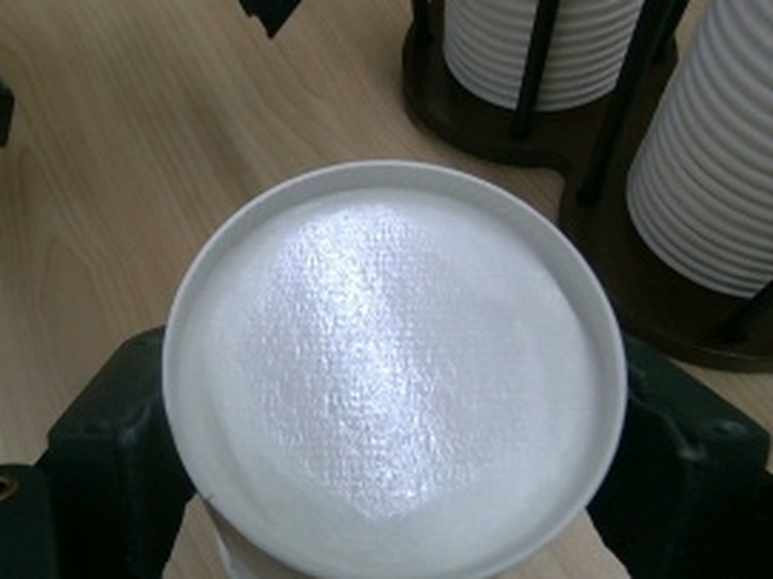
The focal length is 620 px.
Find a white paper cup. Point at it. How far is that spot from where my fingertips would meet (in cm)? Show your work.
Where the fingertips would meet: at (375, 369), depth ≈ 11.2 cm
White paper cup: at (397, 369), depth ≈ 8.0 cm
Ahead = object depth - fingertip depth = 8.0 - 11.2 = -3.2 cm
Right of the fingertips ≈ 0.0 cm
Down from the fingertips ≈ -0.2 cm
Straight-line distance = √(ahead² + right² + down²) = √((-3.2)² + 0.0² + (-0.2)²) = 3.2 cm
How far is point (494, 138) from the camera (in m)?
0.235
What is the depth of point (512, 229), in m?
0.087
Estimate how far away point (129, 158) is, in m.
0.273
